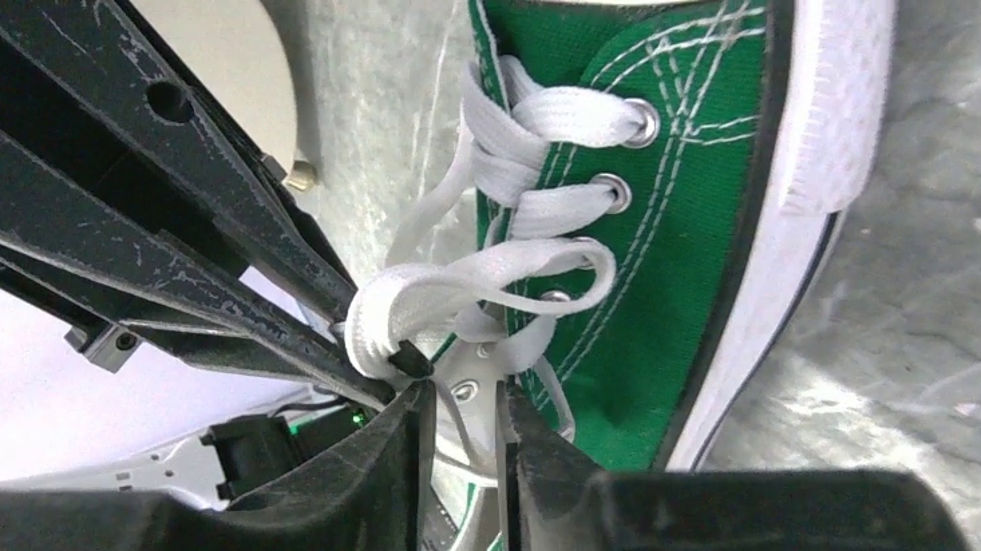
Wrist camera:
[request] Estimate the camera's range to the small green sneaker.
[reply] 4.1 inches
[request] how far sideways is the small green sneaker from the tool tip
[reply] 1.5 inches right
